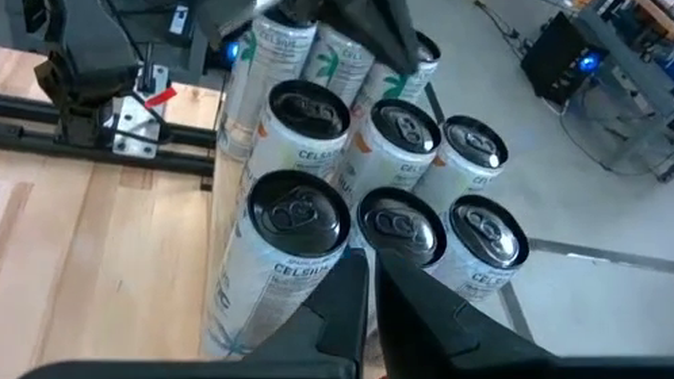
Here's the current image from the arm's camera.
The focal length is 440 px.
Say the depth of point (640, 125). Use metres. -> 2.957 m
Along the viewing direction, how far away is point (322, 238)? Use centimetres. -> 21.6 cm
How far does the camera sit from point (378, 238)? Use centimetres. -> 22.8 cm
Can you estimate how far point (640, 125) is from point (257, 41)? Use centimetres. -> 337.9 cm
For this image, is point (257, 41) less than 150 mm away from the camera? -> no
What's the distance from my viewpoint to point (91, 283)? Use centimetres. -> 45.5 cm
